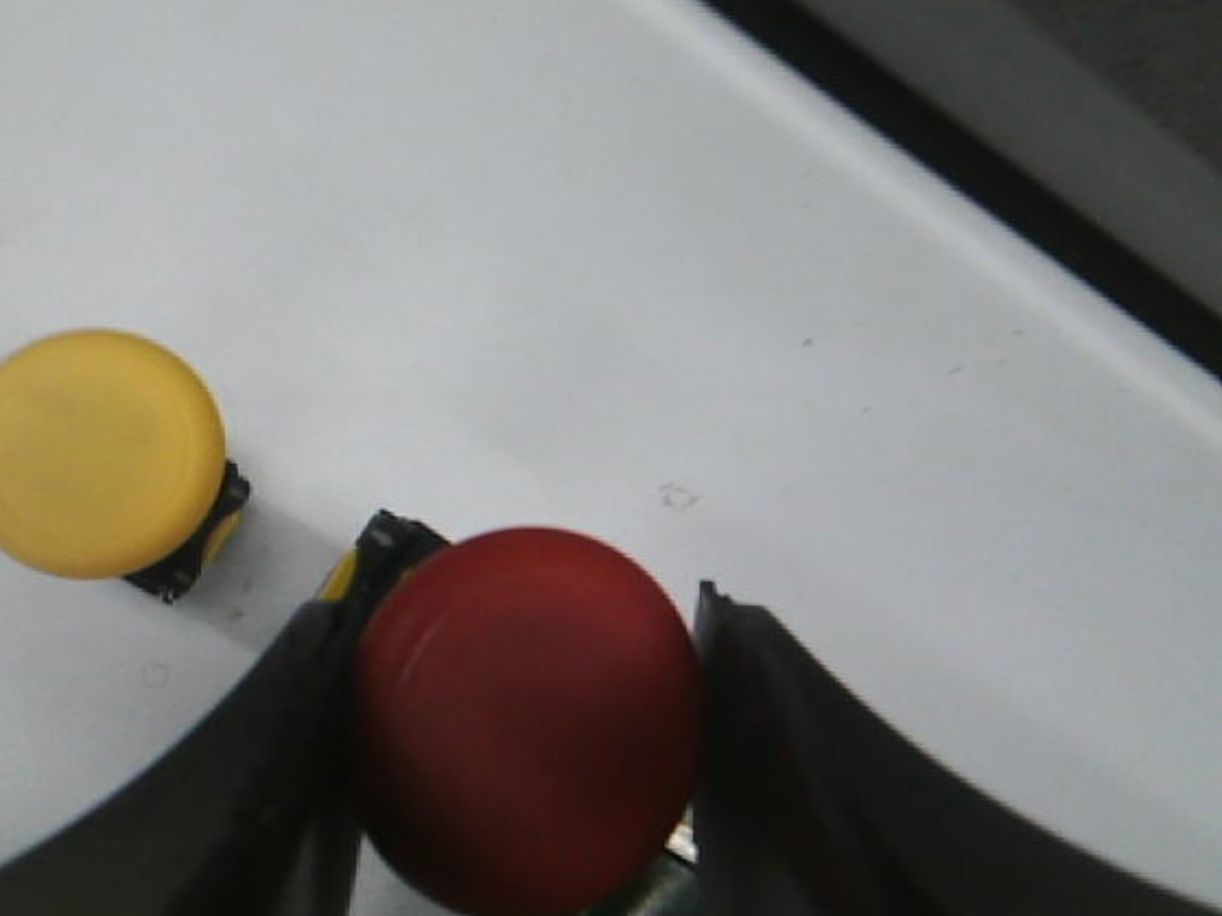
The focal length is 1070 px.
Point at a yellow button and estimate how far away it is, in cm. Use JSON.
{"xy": [92, 440], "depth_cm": 16.6}
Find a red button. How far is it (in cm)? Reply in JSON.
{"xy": [530, 696], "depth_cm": 10.8}
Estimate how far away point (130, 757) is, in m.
0.226
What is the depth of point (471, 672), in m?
0.107
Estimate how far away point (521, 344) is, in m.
0.263
